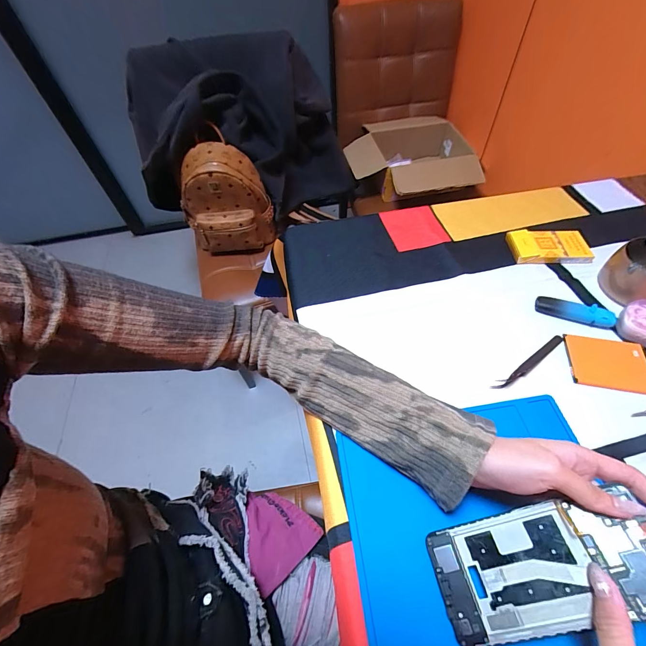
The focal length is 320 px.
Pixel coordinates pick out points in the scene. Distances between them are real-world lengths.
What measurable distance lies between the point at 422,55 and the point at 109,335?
4.224 ft

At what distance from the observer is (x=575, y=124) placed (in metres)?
1.00

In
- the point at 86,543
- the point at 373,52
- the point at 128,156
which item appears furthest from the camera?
the point at 128,156

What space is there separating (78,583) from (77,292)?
7.79 inches

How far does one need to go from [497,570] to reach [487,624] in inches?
1.36

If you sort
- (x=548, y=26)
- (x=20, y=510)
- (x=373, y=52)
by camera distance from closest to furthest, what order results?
1. (x=20, y=510)
2. (x=548, y=26)
3. (x=373, y=52)

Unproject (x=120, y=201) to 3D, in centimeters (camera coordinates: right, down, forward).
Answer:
(-102.3, -61.4, 168.4)

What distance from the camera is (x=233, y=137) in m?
0.83

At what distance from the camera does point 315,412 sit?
12.66 inches

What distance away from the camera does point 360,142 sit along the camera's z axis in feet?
3.60

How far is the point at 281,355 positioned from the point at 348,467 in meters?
0.13

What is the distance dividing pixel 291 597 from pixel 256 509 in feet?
0.36

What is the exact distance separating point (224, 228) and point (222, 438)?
709mm

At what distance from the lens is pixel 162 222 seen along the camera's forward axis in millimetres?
1763

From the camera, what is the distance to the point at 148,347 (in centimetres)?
25.5

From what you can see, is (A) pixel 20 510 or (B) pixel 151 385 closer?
(A) pixel 20 510

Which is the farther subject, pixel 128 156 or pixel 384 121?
pixel 128 156

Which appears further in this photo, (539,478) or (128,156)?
(128,156)

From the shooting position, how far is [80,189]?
5.416 feet

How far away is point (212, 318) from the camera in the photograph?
30.1 centimetres

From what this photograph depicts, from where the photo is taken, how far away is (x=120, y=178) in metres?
1.57

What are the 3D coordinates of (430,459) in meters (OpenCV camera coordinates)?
(0.088, 0.112, 0.256)

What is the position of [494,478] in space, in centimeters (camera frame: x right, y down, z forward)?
(12.6, 11.4, 22.8)
